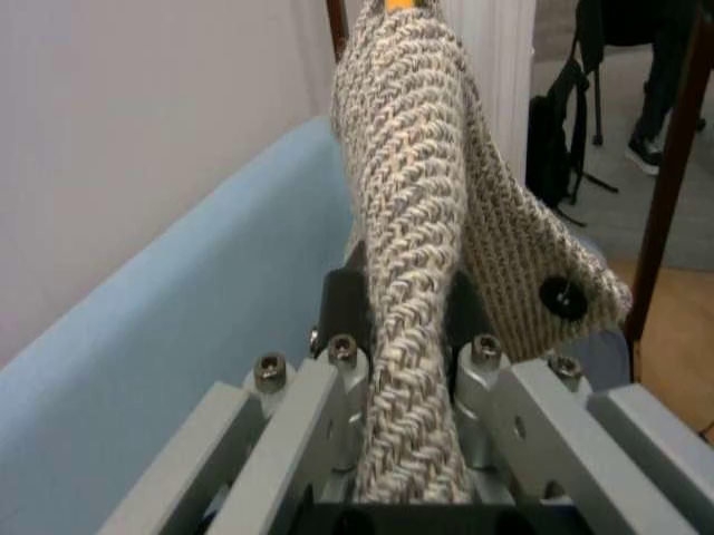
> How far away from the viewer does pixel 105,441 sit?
21.3 inches
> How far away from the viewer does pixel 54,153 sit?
22.6 inches
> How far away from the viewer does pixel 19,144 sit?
21.2 inches
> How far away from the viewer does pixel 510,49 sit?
39.4 inches
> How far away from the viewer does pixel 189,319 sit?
25.3 inches
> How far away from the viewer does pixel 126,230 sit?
26.7 inches
